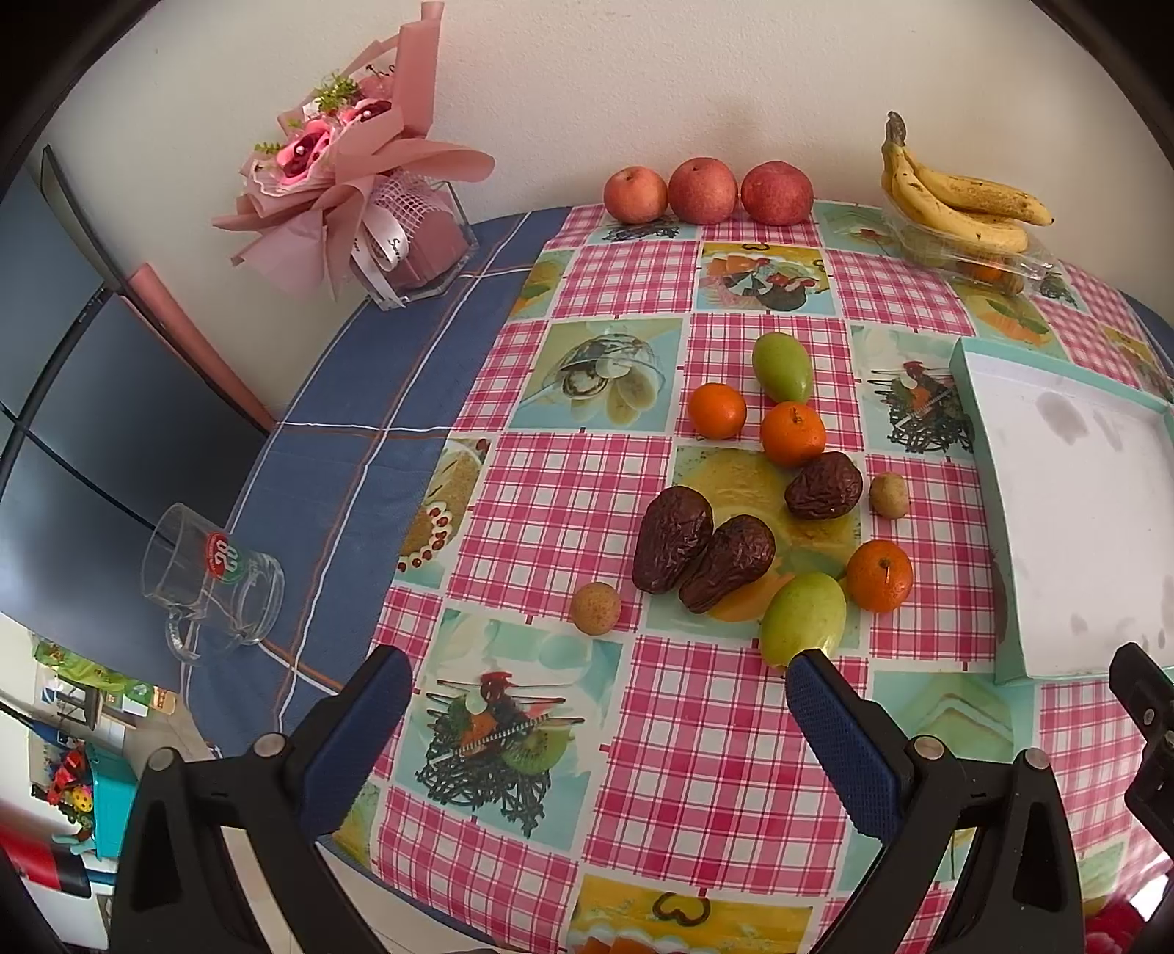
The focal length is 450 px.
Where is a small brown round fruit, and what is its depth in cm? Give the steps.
Position in the image: (596, 601)
Endpoints: (595, 582), (595, 635)
Apparent size = 635 − 582 = 53 px
Physical size ≈ 2.7 cm
Distance = focal length × physical size / apparent size = 450 × 2.7 / 53 = 22.9 cm
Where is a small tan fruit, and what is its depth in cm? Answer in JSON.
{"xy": [890, 492], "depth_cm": 20.4}
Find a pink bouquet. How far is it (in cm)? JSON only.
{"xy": [332, 194], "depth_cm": 25.4}
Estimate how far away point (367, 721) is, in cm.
8.0
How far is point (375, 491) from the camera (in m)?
0.33
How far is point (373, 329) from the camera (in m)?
0.46
